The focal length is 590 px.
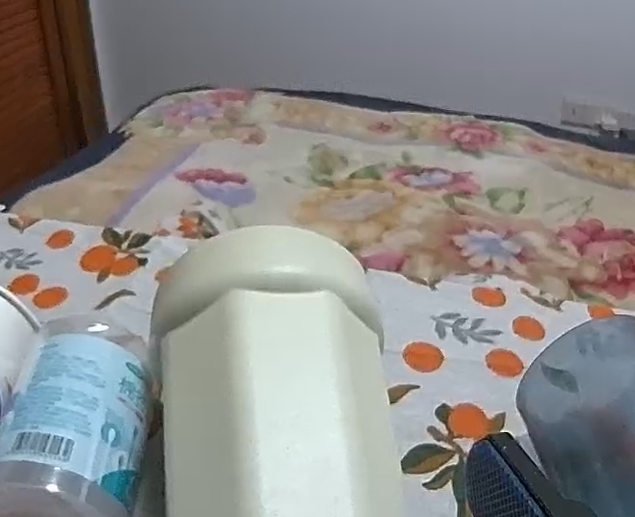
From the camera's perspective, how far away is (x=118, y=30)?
7.082 feet

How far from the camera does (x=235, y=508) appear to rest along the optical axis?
141mm

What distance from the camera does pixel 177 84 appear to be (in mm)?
2249

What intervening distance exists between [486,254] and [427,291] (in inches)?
22.43

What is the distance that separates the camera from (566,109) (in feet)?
6.469

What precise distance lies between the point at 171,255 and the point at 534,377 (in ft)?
0.739

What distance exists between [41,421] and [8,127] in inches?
42.13

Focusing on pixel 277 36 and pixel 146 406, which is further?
pixel 277 36

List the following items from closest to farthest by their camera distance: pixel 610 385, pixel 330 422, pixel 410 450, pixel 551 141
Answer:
pixel 330 422 < pixel 610 385 < pixel 410 450 < pixel 551 141

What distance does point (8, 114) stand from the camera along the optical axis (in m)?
1.050

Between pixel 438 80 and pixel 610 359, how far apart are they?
197.4 cm

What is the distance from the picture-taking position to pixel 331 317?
7.54 inches

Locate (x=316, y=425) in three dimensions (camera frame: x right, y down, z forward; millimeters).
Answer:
(0, 46, 160)

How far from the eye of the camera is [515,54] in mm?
1911

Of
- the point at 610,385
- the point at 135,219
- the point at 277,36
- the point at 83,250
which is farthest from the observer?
the point at 277,36

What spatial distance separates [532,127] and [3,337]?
1284 mm

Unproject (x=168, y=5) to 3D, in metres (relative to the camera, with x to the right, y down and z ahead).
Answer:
(-0.543, -0.969, 2.063)

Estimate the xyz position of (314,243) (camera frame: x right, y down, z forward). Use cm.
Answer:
(-0.1, -0.5, 21.3)

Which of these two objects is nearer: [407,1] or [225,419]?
[225,419]

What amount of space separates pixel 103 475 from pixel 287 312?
0.080 meters

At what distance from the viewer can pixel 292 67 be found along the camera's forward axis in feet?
6.941

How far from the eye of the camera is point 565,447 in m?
0.198

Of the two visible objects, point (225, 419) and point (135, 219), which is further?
point (135, 219)
